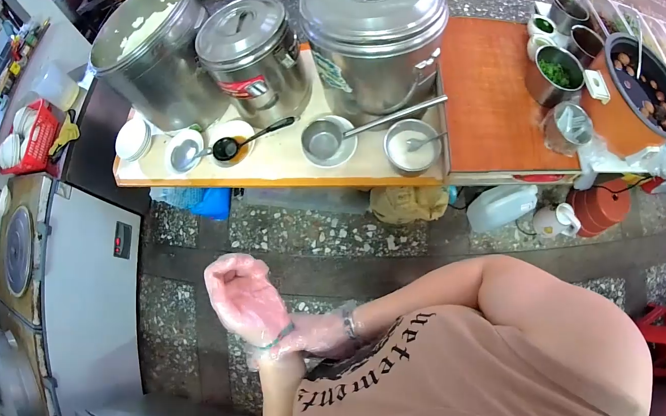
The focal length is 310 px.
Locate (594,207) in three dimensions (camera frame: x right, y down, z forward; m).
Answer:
(1.263, 0.029, 1.133)

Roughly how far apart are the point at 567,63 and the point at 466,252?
99.9cm

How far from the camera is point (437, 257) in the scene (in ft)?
4.763

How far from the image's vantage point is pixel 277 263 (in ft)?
5.053

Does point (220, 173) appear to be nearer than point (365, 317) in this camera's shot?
No

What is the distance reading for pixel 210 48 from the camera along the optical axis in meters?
0.731

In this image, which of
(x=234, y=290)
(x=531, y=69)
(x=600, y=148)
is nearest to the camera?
(x=234, y=290)

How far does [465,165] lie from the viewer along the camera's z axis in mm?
760

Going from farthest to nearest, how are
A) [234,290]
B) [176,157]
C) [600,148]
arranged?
1. [176,157]
2. [600,148]
3. [234,290]

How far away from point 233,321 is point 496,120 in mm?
796

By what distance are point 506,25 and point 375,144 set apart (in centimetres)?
64.3

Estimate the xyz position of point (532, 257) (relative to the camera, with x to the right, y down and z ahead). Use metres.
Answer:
(0.960, 0.266, 1.292)

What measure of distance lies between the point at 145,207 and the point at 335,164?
1319mm

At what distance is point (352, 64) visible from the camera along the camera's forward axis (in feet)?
2.662

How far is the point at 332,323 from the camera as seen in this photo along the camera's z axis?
373 mm

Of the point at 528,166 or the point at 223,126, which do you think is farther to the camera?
the point at 223,126

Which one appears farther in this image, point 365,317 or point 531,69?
point 531,69

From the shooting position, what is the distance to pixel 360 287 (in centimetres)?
143.3

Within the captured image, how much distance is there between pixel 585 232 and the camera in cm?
129.1

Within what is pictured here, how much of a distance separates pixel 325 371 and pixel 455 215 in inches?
48.51

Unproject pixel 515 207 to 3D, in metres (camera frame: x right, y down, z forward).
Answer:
(0.749, 0.009, 1.131)

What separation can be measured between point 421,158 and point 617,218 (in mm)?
1254

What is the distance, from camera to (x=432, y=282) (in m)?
0.368
